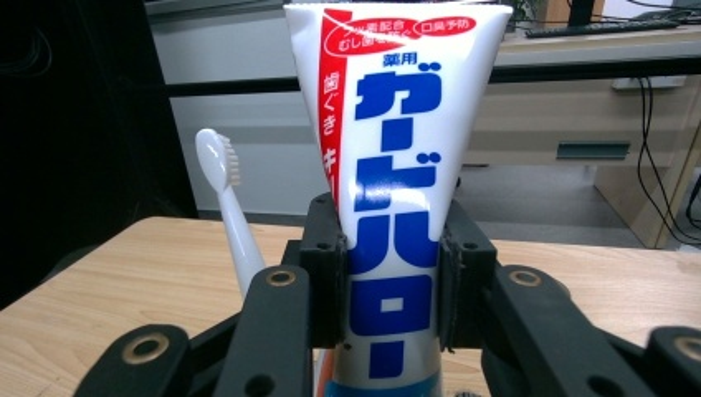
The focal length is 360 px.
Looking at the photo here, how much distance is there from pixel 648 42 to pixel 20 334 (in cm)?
137.8

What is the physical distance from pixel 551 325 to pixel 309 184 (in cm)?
142.8

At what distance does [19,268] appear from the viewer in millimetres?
993

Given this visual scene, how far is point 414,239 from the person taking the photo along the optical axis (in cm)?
8.1

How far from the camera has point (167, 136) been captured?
137.6cm

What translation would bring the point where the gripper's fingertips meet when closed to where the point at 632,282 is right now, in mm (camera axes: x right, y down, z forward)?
(264, 74, 231)

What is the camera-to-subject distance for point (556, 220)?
1.447 metres

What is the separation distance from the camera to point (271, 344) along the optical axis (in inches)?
2.08

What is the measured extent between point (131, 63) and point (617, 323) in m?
1.416

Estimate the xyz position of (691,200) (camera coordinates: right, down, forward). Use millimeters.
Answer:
(1259, 10, 1314)

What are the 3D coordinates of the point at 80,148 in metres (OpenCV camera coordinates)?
(-0.884, -0.164, 1.169)

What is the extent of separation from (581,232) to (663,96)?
532mm

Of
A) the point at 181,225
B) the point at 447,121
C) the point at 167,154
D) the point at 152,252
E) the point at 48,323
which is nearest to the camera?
the point at 447,121

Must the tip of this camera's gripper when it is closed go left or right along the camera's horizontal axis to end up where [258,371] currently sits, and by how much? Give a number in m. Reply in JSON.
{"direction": "left", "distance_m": 0.021}

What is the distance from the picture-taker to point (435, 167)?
0.080 meters

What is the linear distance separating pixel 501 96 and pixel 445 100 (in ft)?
4.107

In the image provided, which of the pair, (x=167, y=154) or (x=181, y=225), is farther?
(x=167, y=154)

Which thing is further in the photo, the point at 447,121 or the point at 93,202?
the point at 93,202

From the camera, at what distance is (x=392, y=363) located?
83 mm

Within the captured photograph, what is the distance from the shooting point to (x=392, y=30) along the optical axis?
0.254 feet

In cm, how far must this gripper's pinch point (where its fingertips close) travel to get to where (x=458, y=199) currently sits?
165.4

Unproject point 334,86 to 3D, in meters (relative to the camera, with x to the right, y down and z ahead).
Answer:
(-0.003, -0.025, 0.080)

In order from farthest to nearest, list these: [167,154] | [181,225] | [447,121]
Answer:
[167,154]
[181,225]
[447,121]

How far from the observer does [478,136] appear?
1.270 m

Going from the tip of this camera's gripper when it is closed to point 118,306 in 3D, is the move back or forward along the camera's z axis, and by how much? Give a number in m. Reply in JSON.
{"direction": "forward", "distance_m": 0.261}

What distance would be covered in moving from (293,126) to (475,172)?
105.8 centimetres

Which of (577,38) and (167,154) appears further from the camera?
(167,154)
